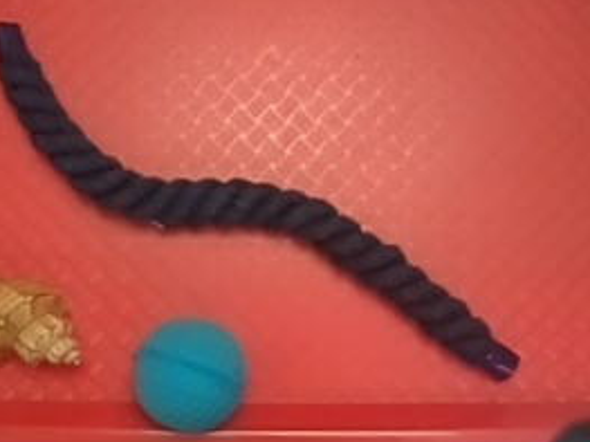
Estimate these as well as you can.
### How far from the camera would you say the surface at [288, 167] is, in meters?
0.289 m

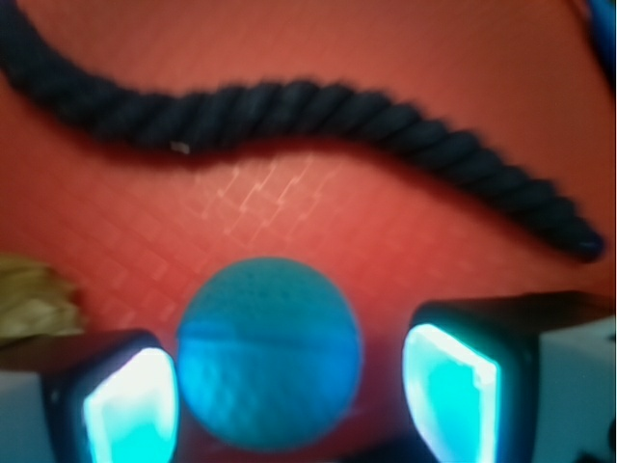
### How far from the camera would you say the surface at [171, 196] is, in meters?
0.091 m

